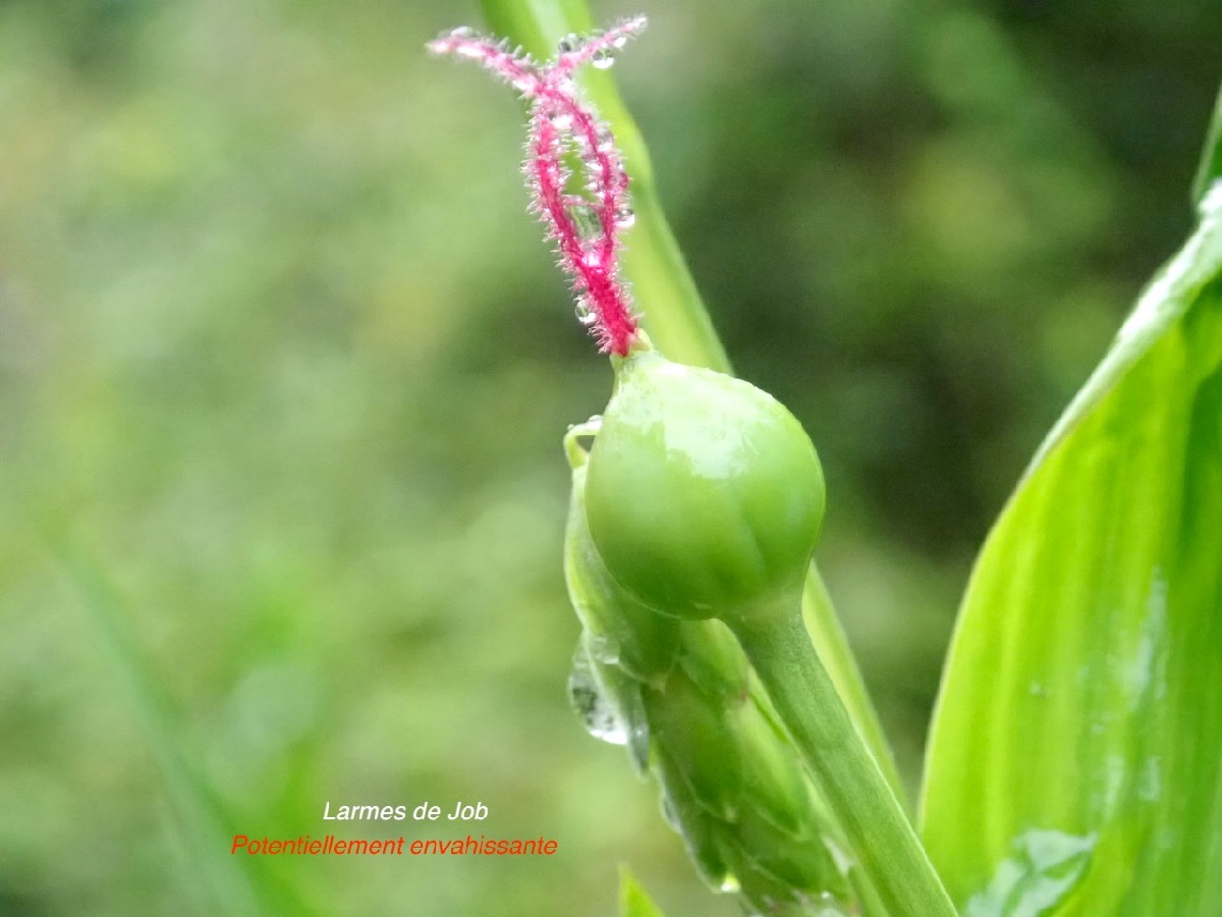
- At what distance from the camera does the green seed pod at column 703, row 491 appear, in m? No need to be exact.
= 0.06
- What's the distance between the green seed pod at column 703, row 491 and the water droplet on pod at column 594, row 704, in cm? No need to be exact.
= 2
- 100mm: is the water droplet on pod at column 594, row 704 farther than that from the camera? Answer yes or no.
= no
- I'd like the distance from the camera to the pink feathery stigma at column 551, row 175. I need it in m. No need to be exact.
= 0.06
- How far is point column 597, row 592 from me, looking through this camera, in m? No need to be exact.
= 0.06
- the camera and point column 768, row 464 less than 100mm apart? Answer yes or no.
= yes
